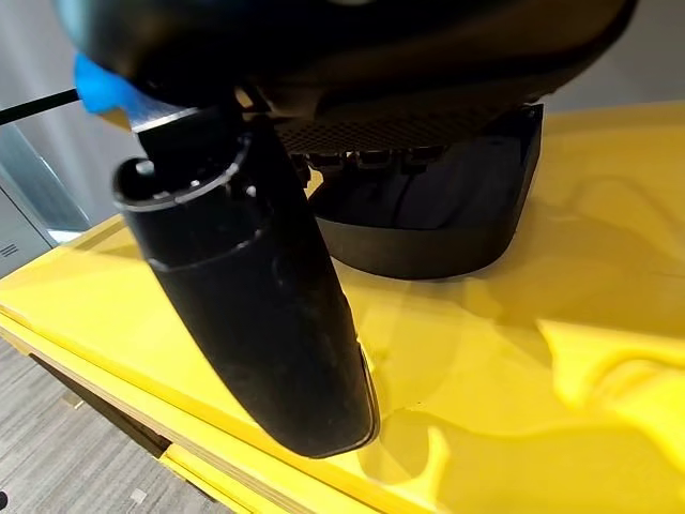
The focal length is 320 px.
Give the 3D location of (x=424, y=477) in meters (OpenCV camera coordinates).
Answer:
(0.033, 0.084, 0.129)

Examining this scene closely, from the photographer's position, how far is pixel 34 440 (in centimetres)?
92.0

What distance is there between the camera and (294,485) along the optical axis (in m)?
0.133

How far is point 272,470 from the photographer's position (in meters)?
0.139

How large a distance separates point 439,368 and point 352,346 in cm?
10.8

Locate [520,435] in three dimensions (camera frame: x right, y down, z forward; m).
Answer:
(0.074, 0.069, 0.132)

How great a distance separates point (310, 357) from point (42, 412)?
4.438 ft

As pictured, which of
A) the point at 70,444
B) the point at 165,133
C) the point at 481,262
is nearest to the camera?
the point at 165,133

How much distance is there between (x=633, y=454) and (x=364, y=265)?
0.163 meters

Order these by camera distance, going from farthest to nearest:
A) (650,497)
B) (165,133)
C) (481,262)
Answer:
(481,262) → (650,497) → (165,133)

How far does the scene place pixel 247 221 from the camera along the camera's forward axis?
0.164 feet

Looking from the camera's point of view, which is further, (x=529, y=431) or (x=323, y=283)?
(x=529, y=431)

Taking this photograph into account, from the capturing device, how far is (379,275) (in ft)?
0.763

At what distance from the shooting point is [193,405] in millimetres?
179

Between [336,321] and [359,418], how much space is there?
0.028m

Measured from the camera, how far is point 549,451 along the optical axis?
12.6 cm

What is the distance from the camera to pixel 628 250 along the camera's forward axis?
0.207 metres

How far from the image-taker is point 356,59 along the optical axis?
0.147ft

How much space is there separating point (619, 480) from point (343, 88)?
0.511ft

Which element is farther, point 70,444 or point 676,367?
point 70,444

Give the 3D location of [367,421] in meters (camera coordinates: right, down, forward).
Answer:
(0.007, 0.039, 0.081)

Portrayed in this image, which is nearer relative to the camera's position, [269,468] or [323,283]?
[323,283]

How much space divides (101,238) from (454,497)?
49.0 cm
